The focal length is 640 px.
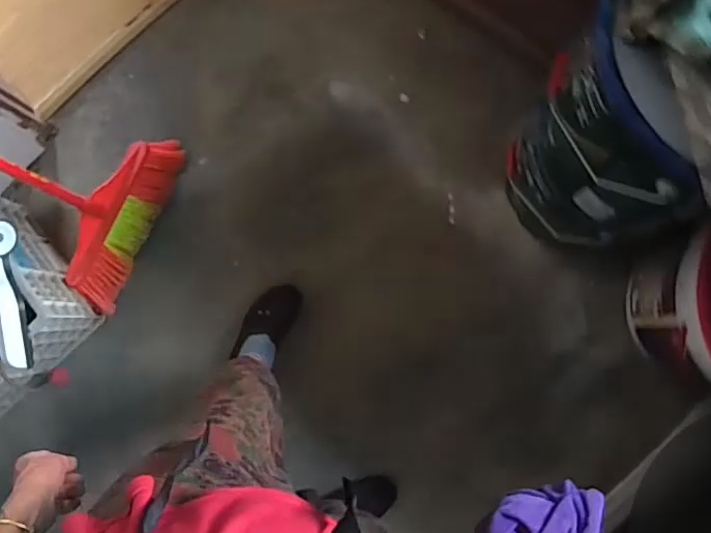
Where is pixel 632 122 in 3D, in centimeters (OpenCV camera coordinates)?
(31.4, -16.4, 65.5)

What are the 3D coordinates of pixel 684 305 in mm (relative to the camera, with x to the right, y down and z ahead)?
(546, 47, 950)

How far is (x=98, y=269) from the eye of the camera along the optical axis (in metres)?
1.208

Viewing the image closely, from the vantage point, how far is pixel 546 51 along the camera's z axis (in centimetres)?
118.6

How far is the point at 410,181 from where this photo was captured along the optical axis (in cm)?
127.1

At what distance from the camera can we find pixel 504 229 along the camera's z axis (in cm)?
124.4

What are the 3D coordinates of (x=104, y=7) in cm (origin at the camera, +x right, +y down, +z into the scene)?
(-55.5, -62.8, 133.6)

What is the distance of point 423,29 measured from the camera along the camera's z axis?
133.2 centimetres

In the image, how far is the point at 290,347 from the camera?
4.037ft

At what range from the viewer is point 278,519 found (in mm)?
422

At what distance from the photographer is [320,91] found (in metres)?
1.336

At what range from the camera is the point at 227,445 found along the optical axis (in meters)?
0.605
